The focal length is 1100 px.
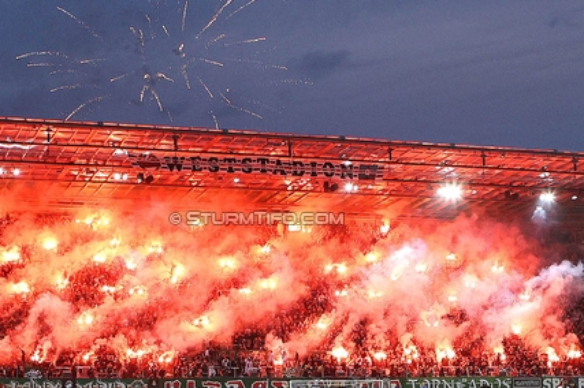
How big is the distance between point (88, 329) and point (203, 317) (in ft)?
24.0

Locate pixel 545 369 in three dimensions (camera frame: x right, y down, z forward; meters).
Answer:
(15.47, 10.77, 67.34)

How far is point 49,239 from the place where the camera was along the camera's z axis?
218ft

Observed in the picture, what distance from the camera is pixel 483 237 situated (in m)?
75.1

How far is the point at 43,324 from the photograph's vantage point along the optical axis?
62.8 meters

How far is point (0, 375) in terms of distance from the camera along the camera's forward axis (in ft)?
187

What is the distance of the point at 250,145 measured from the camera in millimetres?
56813

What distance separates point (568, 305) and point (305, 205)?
730 inches

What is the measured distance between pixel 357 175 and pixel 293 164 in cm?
425

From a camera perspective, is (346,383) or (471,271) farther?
(471,271)

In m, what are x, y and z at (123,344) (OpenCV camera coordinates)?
(-10.06, 9.04, 65.03)

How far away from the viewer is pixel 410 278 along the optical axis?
236ft

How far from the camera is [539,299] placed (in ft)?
236

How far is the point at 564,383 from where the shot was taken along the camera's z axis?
198 feet

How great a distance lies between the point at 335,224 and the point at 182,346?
45.7 feet

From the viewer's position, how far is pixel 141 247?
68495 millimetres

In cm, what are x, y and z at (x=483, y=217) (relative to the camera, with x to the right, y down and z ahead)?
(1300, 164, 7492)

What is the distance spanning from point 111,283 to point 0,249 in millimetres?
6885

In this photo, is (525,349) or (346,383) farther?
(525,349)

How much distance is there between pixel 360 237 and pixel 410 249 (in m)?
3.49
